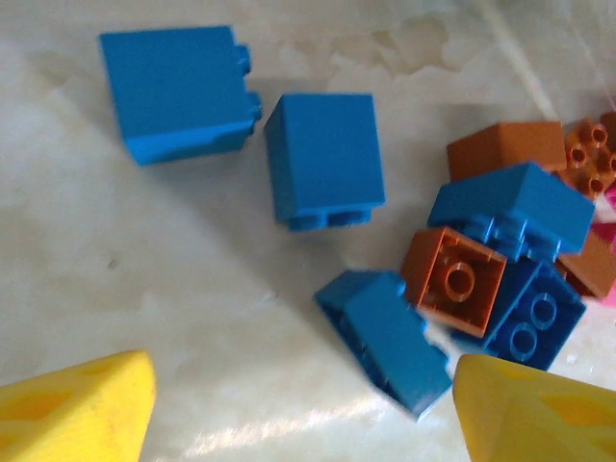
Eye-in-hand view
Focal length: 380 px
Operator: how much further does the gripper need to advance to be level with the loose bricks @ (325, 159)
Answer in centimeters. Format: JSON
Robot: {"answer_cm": 5.1}
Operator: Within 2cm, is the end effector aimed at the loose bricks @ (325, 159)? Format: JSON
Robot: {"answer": false}
